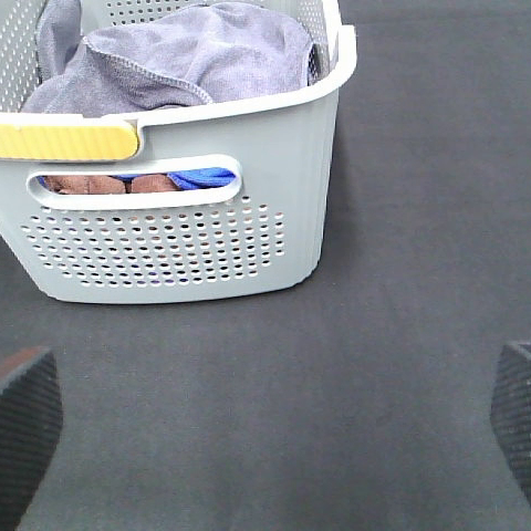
Q: The grey basket near (246, 110) relative to the end effector axis, up/down, as seen from the wrist camera, in mm?
A: 36 millimeters up.
Q: What lateral correction lines the TCP up with the grey basket near (246, 110), in mm?
A: 13 millimeters left.
Q: How far off are the gripper fingertips from the blue cloth near (201, 177), in mm?
A: 313 millimeters.
Q: The grey basket near (246, 110) is how far from the camera, in mm?
A: 279 millimeters.
